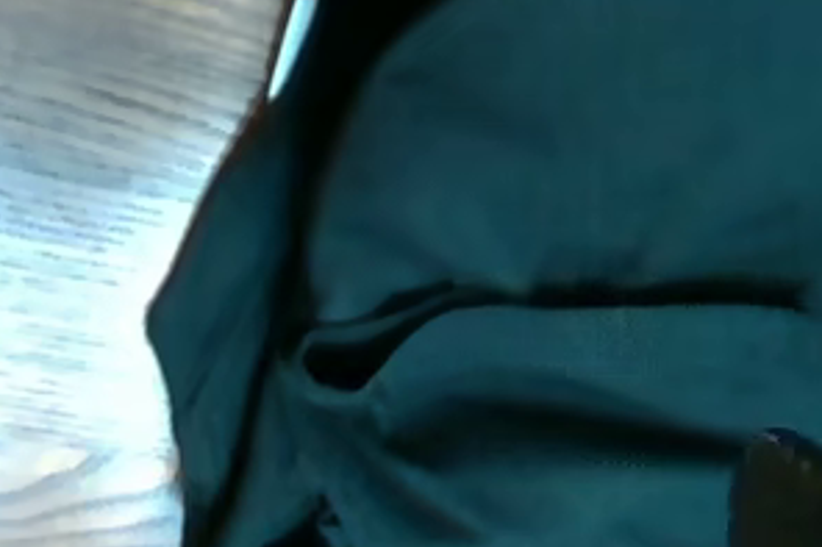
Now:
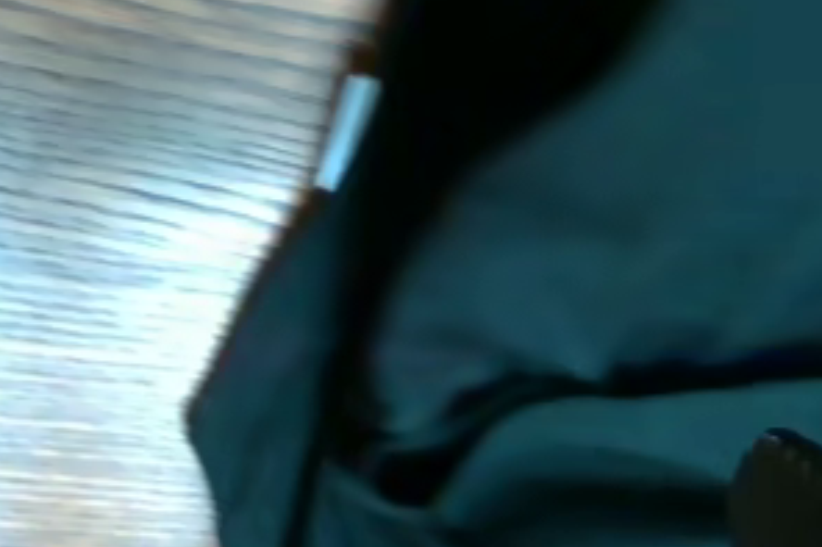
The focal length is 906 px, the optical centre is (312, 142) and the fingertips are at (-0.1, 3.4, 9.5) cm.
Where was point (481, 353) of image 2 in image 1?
[410, 258]
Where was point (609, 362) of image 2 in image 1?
[534, 277]
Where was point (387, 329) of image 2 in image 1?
[319, 221]
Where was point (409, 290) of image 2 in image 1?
[336, 180]
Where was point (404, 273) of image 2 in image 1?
[332, 166]
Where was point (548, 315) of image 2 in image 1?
[471, 227]
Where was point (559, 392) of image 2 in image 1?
[485, 300]
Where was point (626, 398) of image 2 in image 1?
[550, 310]
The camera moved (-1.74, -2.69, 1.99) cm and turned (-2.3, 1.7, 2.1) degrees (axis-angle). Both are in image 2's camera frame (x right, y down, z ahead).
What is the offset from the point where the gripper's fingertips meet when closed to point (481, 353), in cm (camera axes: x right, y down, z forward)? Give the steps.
In image 1: (410, 258)
Lens distortion: small
With the camera's turn undone = (410, 258) rotated by (2.3, -1.7, -2.1) degrees = (386, 218)
Disparity in y = 218 - 353 = -135 px
Pixels from centre = 218 - 142 = 76 px
Depth = (focal length · move down - pixels from centre · move ahead) / disparity = (906 · (-2.69) - 76 · 1.99) / (-135) = (-2437.14 - 151.24) / (-135) = -2588.38 / (-135) = 19.2 cm
Right of the camera = (x - centre x) · depth / focal length = (481 - 312) · 19.2 / 906 = 3.6 cm
Down from the camera = (y - centre y) · depth / focal length = (353 - 142) · 19.2 / 906 = 4.5 cm
Offset = (right, down, depth) - fingertips = (3.6, 4.5, 19.2) - (-0.1, 3.4, 9.5) = (3.7, 1.1, 9.7) cm
If I closed now, would that point be between the fingertips? no
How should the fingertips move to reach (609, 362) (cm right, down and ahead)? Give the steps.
In image 1: (534, 277)
Lens distortion: small
With the camera's turn undone = (534, 277) rotated by (2.3, -1.7, -2.1) degrees = (509, 232)
Disparity in y = 232 - 362 = -130 px
Pixels from centre = 232 - 142 = 90 px
Depth = (focal length · move down - pixels from centre · move ahead) / disparity = (906 · (-2.69) - 90 · 1.99) / (-130) = (-2437.14 - 179.1) / (-130) = -2616.24 / (-130) = 20.1 cm
Right of the camera = (x - centre x) · depth / focal length = (609 - 312) · 20.1 / 906 = 6.6 cm
Down from the camera = (y - centre y) · depth / focal length = (362 - 142) · 20.1 / 906 = 4.9 cm
Offset = (right, down, depth) - fingertips = (6.6, 4.9, 20.1) - (-0.1, 3.4, 9.5) = (6.7, 1.5, 10.6) cm
If I closed now, would that point be between the fingertips? no
